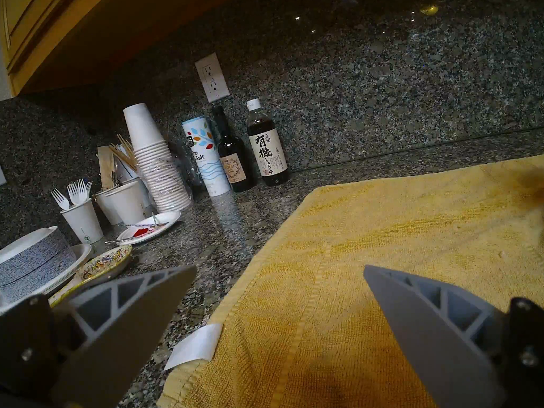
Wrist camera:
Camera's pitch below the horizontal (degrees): 20 degrees
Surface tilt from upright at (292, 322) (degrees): 88 degrees
